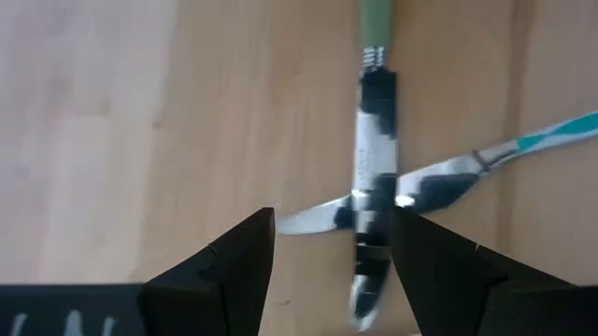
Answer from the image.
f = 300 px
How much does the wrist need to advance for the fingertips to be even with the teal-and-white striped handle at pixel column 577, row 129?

approx. 1.7 cm

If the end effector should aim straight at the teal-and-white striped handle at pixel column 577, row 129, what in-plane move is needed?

right: 9.6 cm, up: 3.1 cm

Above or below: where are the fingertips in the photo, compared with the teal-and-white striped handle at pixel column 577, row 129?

below

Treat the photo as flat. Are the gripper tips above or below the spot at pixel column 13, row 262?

above

